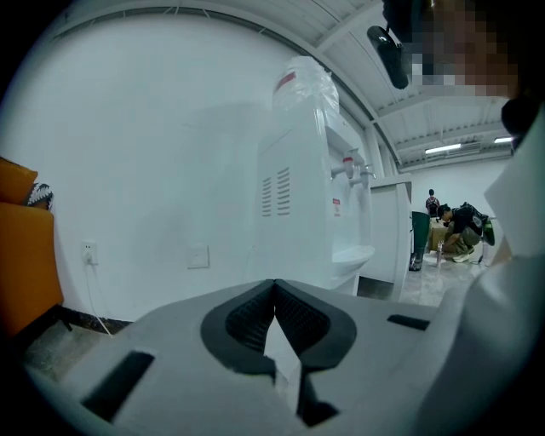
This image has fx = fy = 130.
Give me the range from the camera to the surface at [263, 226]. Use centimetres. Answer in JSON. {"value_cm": 39.8}
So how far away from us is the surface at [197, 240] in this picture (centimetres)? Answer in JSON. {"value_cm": 45.1}
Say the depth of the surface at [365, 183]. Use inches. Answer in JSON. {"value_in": 12.5}
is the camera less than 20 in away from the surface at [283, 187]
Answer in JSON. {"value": true}
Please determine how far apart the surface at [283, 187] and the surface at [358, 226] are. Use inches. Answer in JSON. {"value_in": 10.4}
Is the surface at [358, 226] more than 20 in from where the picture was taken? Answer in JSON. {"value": false}
